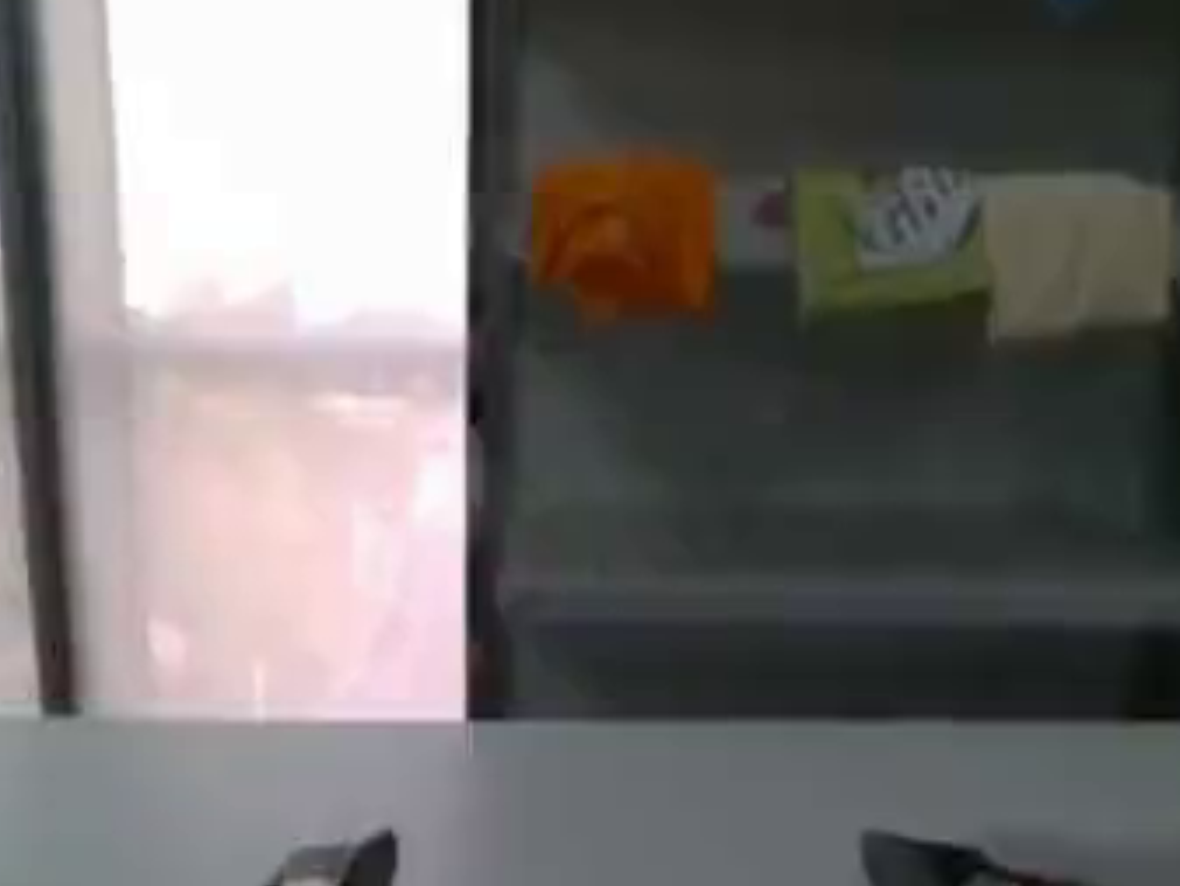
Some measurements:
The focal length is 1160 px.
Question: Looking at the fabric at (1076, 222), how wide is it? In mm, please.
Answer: About 187 millimeters, judging by the image.

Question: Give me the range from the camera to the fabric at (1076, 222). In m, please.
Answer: I'd estimate 1.146 meters.

